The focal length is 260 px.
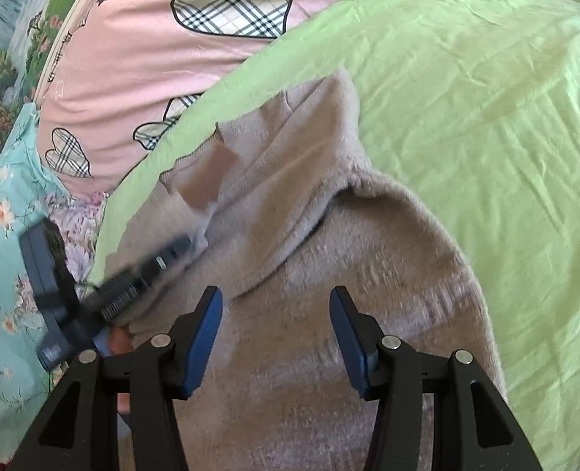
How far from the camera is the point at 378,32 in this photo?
0.755 feet

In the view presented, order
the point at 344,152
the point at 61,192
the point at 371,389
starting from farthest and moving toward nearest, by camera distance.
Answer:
1. the point at 61,192
2. the point at 344,152
3. the point at 371,389

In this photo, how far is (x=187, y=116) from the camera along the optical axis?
0.43 m

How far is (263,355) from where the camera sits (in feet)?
0.56

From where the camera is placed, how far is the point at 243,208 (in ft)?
0.86

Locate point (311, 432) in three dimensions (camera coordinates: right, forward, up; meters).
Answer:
(0.014, 0.114, -0.110)

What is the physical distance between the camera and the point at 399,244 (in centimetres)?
12.9

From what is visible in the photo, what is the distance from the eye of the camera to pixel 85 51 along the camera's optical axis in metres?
0.29

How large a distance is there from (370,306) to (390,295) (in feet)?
0.04

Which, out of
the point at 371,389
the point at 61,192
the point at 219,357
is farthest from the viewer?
the point at 61,192

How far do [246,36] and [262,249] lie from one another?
0.37 m

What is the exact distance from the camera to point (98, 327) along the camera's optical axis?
13.3 centimetres

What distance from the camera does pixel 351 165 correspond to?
5.90 inches

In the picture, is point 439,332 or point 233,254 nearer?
point 439,332

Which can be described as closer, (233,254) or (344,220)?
(344,220)

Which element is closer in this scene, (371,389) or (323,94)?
(371,389)

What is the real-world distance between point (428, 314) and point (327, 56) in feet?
1.03

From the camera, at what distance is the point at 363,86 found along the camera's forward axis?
22.5 centimetres

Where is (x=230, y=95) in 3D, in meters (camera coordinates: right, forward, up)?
(-0.096, 0.376, 0.230)

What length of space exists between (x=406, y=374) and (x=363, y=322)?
0.093 ft

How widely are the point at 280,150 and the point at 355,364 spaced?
225 millimetres

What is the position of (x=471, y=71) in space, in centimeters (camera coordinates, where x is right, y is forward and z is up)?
(15.5, 14.5, 13.3)

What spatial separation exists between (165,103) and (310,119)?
1.168 feet
